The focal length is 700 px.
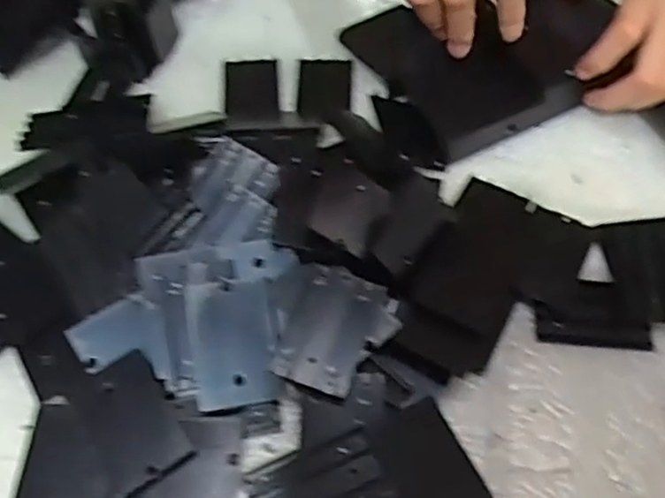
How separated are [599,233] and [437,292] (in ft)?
0.320

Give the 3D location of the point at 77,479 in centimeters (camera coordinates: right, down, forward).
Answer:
(-10.6, 9.6, 29.1)

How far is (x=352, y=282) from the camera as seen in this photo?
31.9cm

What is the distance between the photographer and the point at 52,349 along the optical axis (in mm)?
323

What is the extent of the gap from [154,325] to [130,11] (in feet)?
0.664

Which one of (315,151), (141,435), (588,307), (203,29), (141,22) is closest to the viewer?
(141,435)

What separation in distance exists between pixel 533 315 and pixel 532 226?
0.167 ft

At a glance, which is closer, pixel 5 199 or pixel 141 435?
pixel 141 435

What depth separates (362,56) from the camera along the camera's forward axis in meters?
0.442

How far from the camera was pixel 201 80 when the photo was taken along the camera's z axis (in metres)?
0.431

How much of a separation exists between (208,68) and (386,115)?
12.2cm

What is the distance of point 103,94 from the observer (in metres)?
0.417

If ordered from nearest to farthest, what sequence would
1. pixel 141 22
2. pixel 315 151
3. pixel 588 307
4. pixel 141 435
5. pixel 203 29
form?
pixel 141 435 < pixel 588 307 < pixel 315 151 < pixel 141 22 < pixel 203 29

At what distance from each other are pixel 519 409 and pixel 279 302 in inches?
4.65

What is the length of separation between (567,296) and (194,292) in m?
0.178

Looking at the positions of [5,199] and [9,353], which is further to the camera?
[5,199]

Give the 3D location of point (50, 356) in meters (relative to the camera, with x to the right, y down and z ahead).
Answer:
(-0.130, 0.050, 0.323)

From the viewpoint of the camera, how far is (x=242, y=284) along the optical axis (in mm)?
318

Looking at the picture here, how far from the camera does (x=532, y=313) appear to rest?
0.338 metres

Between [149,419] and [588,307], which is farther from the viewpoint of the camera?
[588,307]

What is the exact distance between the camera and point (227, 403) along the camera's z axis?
11.99 inches

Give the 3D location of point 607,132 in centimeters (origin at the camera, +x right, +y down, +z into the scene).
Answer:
(15.8, -6.7, 40.4)

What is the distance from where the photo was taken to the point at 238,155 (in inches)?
13.99
